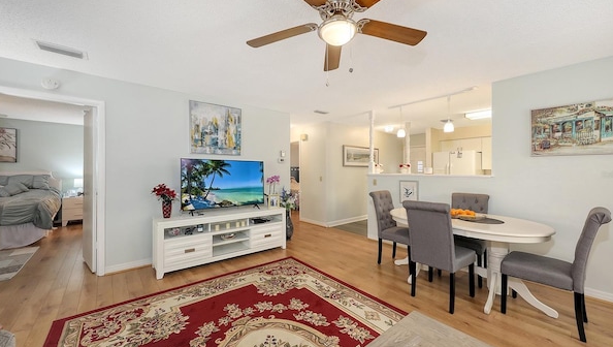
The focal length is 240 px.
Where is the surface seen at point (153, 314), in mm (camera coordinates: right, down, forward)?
(-1312, 1205, 2045)

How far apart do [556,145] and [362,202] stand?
3.95 m

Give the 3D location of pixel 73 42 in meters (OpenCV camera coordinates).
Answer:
(-2.04, -1.14, 2.10)

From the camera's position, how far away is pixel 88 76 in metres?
2.78

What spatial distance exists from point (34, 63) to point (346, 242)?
15.0ft

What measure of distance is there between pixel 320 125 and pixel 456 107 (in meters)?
2.70

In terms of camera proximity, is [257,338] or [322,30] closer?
[322,30]

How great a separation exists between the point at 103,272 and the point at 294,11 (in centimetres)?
345

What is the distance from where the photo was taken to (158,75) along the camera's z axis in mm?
2822

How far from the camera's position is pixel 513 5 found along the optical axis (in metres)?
1.65

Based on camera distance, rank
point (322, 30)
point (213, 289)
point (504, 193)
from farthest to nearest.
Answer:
point (504, 193) > point (213, 289) > point (322, 30)

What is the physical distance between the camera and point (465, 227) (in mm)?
2164

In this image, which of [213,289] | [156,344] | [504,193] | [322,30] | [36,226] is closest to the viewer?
[322,30]

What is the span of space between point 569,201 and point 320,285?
9.13 ft

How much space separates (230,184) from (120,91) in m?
1.76

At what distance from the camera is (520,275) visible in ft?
6.59

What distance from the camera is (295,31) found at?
151cm

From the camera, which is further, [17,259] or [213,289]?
[17,259]

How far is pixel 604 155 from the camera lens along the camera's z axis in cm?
241

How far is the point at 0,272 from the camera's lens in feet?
9.28

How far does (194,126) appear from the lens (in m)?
3.48

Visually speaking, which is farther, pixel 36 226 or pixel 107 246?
pixel 36 226

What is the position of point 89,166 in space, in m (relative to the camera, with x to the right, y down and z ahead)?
(-2.80, -0.08, 3.09)
